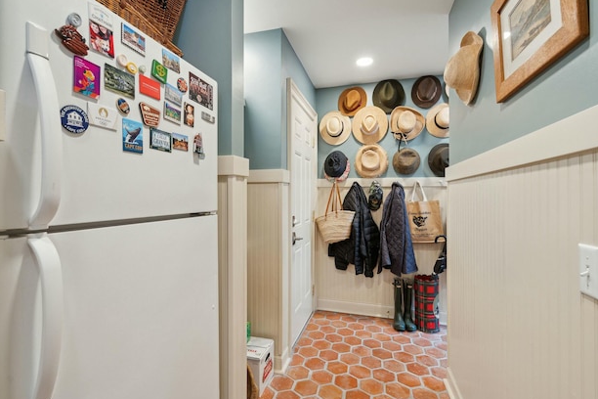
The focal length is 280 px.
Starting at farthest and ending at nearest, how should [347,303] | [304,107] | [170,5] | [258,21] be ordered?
[347,303], [304,107], [258,21], [170,5]

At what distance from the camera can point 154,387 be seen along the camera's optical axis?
2.55ft

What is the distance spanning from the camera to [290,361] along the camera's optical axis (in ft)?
6.75

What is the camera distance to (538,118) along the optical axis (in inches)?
33.4

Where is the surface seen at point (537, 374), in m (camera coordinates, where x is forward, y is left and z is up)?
(0.83, -0.70, -0.51)

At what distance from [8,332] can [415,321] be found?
279 centimetres

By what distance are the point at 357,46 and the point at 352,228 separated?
158cm

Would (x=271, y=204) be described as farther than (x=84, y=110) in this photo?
Yes

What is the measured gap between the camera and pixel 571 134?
0.66m

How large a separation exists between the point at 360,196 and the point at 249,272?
4.37 ft

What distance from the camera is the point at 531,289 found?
2.84ft

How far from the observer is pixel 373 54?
2.34m

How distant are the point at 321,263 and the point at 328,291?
1.01ft

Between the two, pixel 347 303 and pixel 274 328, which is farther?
pixel 347 303

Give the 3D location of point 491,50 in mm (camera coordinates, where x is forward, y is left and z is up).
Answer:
(1187, -810, 626)

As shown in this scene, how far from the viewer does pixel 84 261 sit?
0.60 metres

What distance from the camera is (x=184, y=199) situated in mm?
919

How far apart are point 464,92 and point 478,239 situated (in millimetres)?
727

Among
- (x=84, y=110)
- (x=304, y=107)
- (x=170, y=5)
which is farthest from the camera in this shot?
(x=304, y=107)

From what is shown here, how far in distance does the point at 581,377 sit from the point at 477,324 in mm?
696

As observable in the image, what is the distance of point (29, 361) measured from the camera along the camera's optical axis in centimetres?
50

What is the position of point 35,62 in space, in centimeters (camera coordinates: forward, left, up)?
(50, 47, 25)

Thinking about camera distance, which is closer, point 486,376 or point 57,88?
point 57,88
